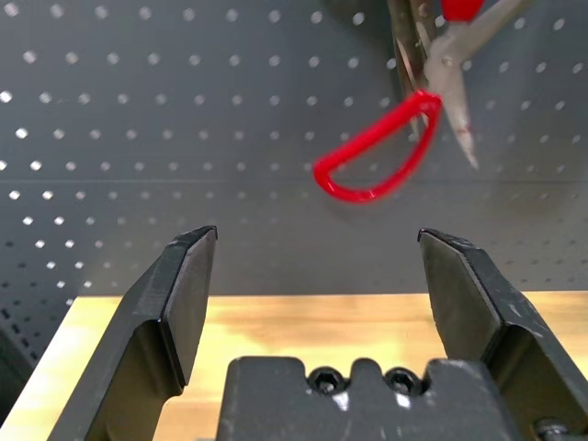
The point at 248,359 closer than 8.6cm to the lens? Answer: Yes
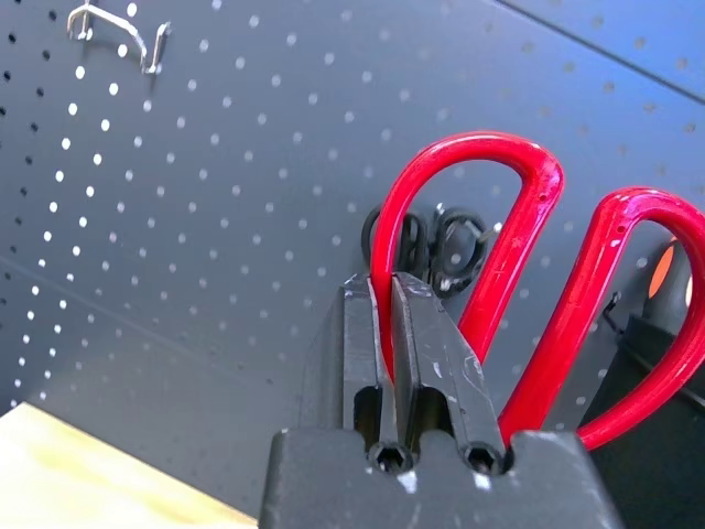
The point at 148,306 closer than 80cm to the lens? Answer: Yes
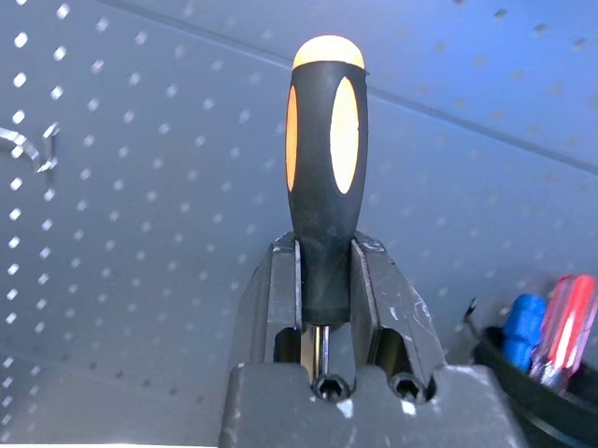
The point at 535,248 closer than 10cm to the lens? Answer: No
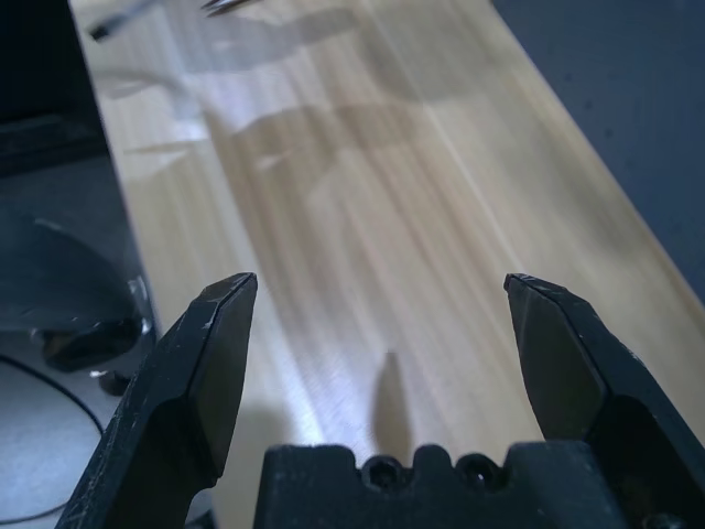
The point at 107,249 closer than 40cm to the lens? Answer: No
